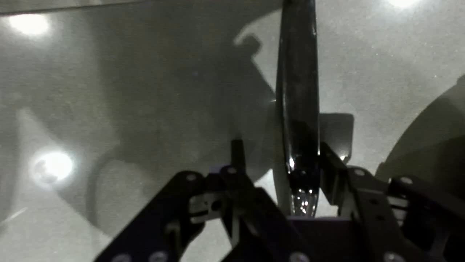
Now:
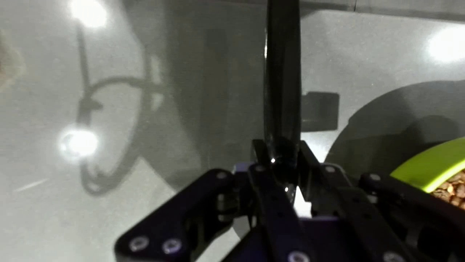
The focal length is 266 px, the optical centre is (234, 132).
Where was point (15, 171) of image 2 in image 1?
out of view
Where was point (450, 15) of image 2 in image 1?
out of view
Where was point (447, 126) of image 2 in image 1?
out of view
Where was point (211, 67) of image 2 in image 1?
[211, 93]
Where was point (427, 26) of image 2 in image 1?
out of view
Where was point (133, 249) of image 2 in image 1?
on the gripper
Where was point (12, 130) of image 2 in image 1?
out of view
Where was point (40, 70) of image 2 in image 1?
out of view
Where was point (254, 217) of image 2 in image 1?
on the gripper
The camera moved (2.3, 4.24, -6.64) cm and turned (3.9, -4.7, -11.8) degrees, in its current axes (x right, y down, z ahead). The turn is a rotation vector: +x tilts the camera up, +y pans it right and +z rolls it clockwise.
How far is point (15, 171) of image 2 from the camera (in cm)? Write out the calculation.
In image 1: out of view, so can't triangulate
Depth by eye ≈ 26.5 cm
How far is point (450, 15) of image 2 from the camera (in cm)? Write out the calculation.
In image 1: out of view, so can't triangulate
Depth by eye ≈ 20.8 cm
